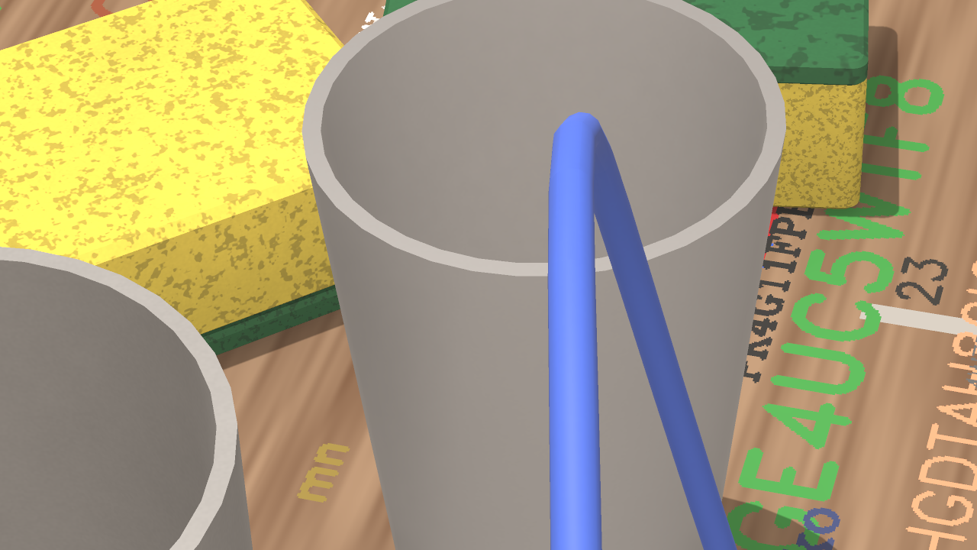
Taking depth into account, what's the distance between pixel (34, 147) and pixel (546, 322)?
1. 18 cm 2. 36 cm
1
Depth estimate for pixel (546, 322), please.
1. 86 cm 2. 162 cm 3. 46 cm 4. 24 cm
3
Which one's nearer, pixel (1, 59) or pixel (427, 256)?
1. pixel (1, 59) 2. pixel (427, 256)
2
